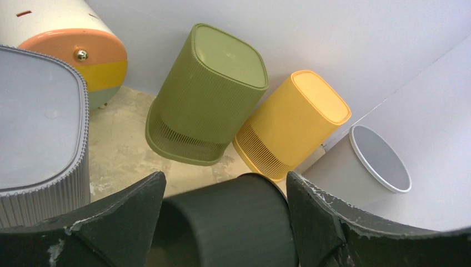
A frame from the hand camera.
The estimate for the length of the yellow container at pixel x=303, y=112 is 36.0 cm.
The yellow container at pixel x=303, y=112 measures 20.6 cm across.
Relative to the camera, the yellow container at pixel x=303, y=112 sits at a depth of 63.8 cm.
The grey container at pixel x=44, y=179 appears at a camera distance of 22.6 cm.
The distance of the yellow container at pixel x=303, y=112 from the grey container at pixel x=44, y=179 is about 55.6 cm.
